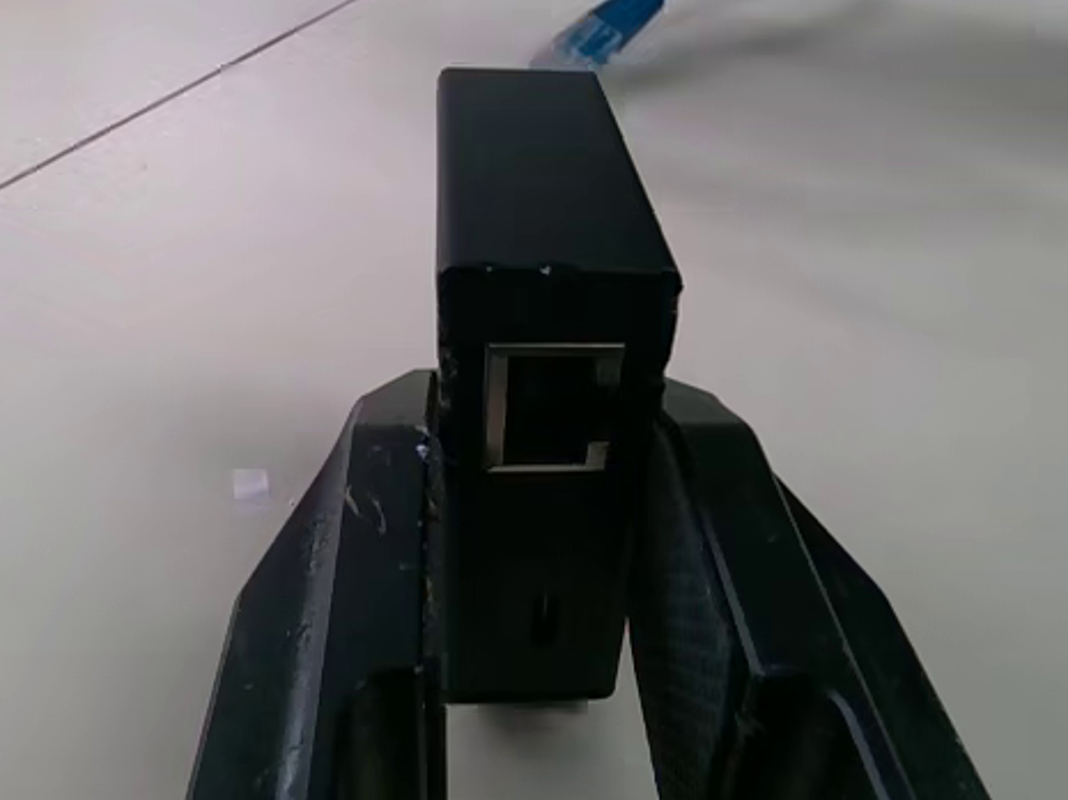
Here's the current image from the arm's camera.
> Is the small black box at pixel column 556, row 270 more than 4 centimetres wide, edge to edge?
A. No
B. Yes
A
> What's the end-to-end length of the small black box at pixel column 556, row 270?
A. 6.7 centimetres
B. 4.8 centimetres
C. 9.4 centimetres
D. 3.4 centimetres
A
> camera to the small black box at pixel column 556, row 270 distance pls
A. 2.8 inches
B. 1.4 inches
A
